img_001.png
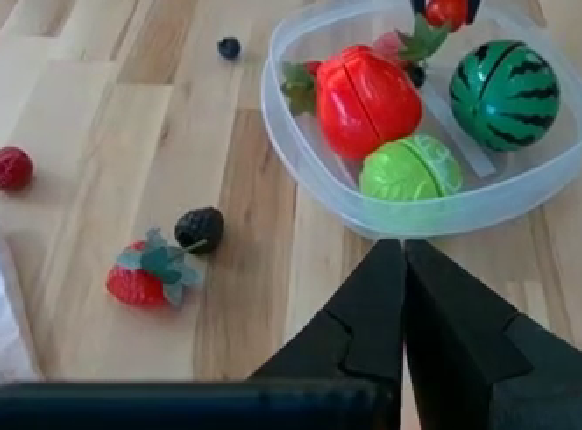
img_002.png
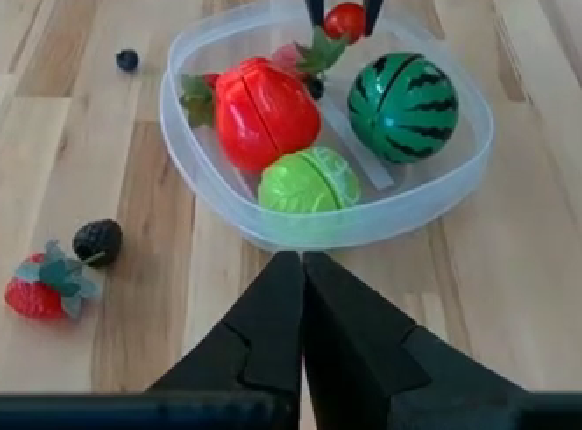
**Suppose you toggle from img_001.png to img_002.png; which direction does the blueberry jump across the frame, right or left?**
left

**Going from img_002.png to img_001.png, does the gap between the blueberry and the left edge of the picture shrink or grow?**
grow

